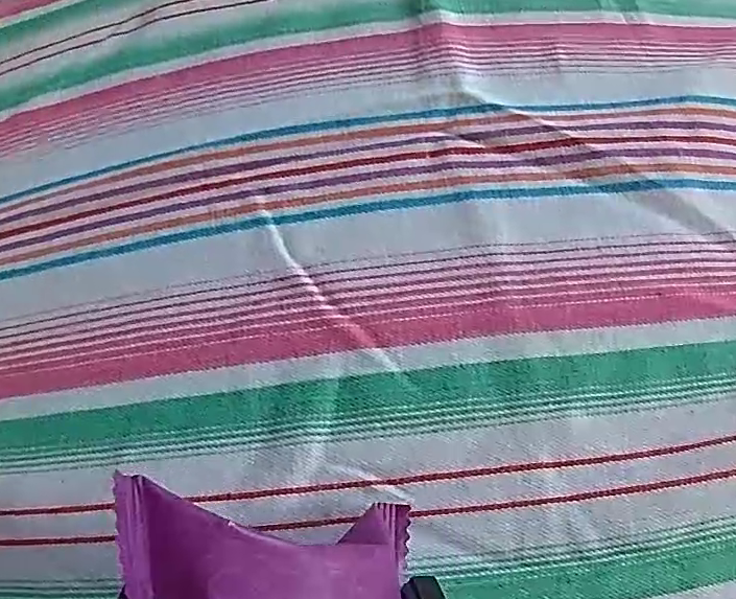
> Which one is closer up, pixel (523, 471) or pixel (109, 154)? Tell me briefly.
The closer one is pixel (523, 471).
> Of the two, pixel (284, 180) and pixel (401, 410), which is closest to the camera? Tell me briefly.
Pixel (401, 410).
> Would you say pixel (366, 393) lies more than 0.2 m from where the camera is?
Nope.
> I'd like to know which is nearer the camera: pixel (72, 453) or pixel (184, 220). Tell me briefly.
I'd say pixel (72, 453).
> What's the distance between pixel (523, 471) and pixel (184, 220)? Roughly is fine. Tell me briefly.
Estimated: 0.11 m.
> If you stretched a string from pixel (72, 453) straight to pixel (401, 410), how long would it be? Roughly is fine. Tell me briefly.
0.08 m
